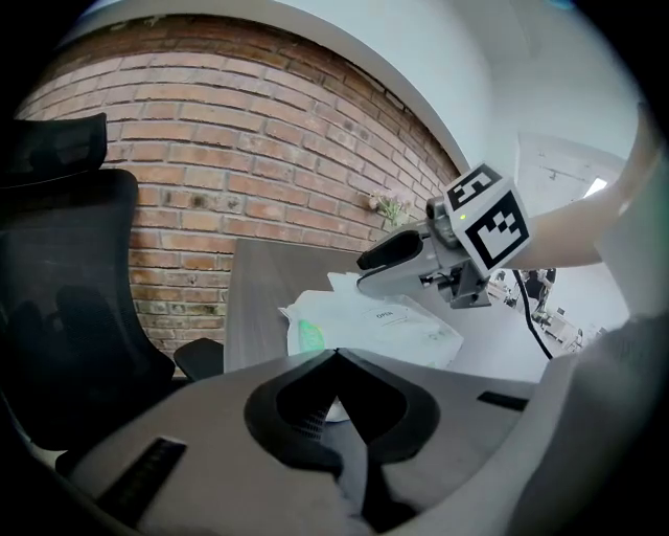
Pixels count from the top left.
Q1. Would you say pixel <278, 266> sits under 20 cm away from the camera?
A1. No.

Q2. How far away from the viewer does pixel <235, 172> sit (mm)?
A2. 349 mm.

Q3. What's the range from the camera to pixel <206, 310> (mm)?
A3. 443 mm.

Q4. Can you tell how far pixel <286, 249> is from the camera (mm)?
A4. 432 mm.

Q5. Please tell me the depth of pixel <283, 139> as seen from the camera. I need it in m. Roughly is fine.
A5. 0.37 m.

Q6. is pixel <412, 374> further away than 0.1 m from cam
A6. No.

